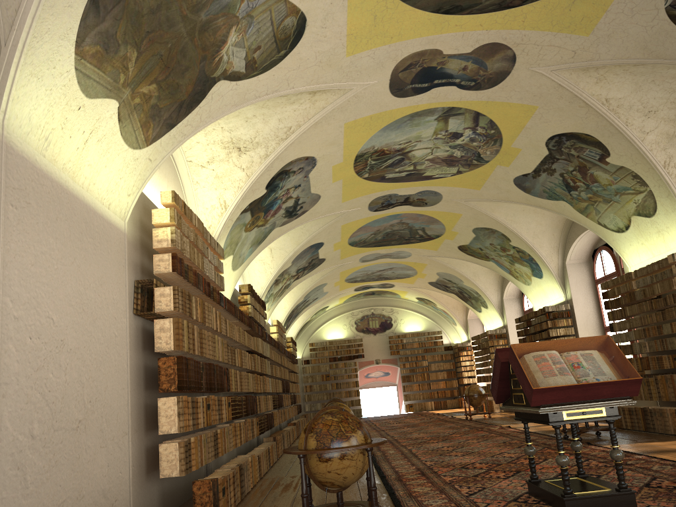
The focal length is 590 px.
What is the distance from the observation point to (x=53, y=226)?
594cm

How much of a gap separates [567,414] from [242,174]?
319 inches

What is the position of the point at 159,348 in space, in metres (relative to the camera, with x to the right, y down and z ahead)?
(-2.52, 1.17, 8.26)

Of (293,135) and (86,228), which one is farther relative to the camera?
(293,135)

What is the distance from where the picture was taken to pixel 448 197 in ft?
61.9

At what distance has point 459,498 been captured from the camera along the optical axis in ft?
26.4

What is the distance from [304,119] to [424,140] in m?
4.02

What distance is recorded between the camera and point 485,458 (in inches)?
464

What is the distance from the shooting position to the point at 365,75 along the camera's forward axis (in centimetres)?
1090

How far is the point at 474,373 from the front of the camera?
115 feet

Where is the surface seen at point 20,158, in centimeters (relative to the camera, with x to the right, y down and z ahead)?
(-293, -98, 541)

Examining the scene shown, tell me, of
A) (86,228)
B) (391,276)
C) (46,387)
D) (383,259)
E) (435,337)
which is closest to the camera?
(46,387)

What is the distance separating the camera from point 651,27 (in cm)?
957

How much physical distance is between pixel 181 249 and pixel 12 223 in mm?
3738

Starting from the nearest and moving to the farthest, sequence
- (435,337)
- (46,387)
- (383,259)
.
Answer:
1. (46,387)
2. (383,259)
3. (435,337)

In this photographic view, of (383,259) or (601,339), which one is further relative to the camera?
(383,259)

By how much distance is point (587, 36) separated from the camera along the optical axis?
10164 millimetres

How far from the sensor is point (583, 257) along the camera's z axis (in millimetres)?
20463

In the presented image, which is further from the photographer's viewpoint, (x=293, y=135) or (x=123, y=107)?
(x=293, y=135)

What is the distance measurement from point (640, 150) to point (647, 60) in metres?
2.87

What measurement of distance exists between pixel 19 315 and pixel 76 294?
1210 mm

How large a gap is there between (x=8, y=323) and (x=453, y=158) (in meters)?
12.7

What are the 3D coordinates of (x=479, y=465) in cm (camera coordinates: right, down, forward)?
(265, 374, 1095)
